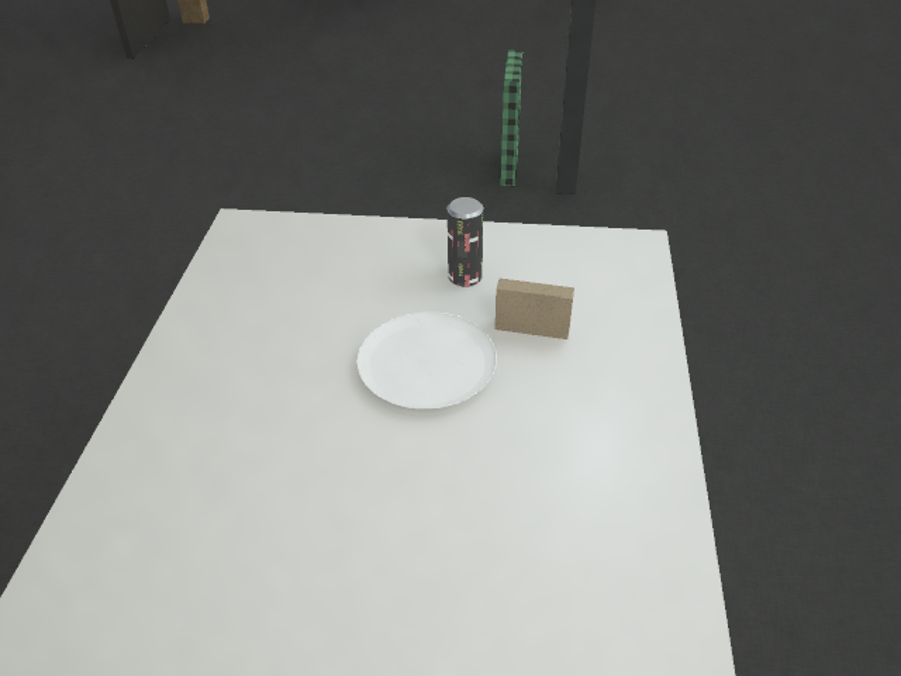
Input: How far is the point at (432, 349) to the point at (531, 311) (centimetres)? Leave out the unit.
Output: 14.9
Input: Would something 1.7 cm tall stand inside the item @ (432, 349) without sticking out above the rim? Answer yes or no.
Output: no
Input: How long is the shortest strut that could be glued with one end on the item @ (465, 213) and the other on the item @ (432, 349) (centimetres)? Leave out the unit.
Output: 7.7
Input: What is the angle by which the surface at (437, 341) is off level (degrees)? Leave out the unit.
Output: 0
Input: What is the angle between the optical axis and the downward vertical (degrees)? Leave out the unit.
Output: 48
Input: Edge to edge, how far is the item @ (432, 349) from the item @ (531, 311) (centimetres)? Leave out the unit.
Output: 2.3
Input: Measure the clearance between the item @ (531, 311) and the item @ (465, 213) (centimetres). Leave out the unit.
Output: 8.1
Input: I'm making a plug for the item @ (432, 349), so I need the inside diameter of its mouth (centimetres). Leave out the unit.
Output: 19.0
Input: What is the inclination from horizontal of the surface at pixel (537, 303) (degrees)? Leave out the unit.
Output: 90
